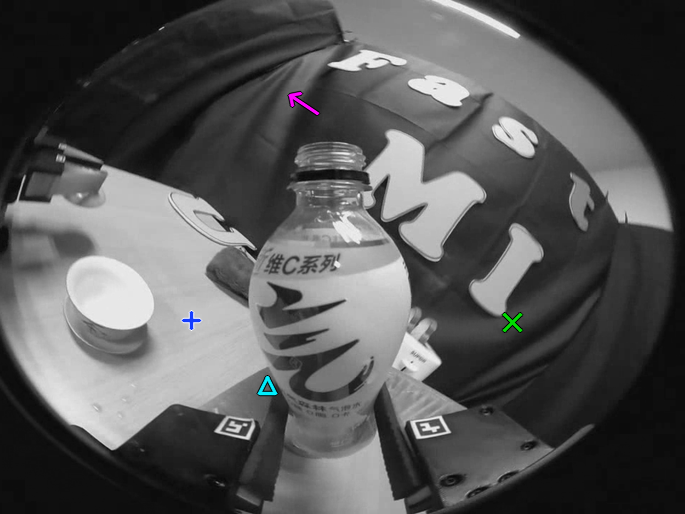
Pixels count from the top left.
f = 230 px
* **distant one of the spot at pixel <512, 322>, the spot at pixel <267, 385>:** spot at pixel <512, 322>
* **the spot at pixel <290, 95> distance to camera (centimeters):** 77.5
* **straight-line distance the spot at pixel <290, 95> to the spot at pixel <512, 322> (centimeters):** 132.3
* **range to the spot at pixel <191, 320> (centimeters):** 27.3
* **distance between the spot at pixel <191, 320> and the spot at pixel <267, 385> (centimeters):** 25.4
